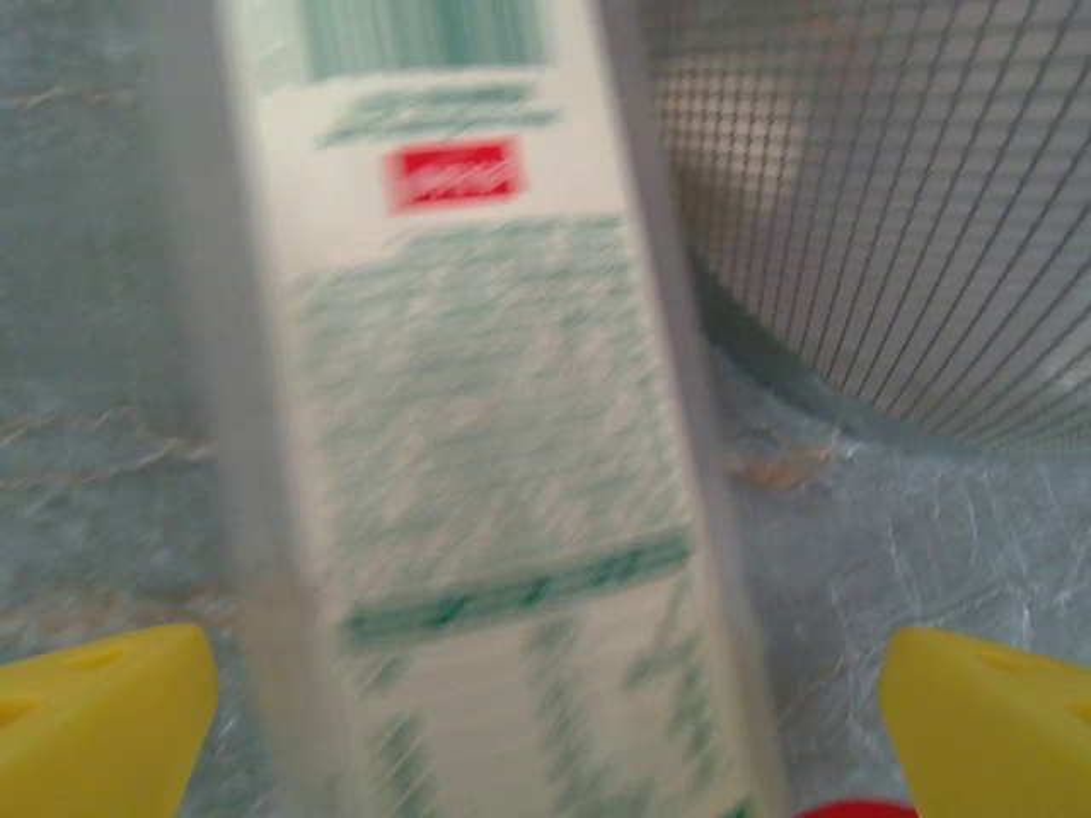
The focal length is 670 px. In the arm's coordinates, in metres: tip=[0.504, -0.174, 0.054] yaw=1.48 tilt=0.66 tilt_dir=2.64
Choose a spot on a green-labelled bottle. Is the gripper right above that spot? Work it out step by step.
Green-labelled bottle: pixel (478, 478)
Where the gripper would land: (545, 658)
Error right in the picture: about -0.014 m
Error up in the picture: about 0.024 m
Picture right, in the arm's axes = (cos(yaw), sin(yaw)) = (cos(1.48), sin(1.48)) = (0.091, 0.996)
Picture up, in the arm's axes = (-sin(yaw), cos(yaw)) = (-0.996, 0.091)
Move = error right * picture right + error up * picture up = -0.014 * (0.091, 0.996) + 0.024 * (-0.996, 0.091) = (-0.025, -0.012) m
Goal = tip + move = (0.504, -0.174) + (-0.025, -0.012) = (0.479, -0.186) m
Distance to move = sqrt((-0.025)^2 + (-0.012)^2) = 0.028 m
Lined up (within 0.02 m)? 0.028 >= 0.02, so no
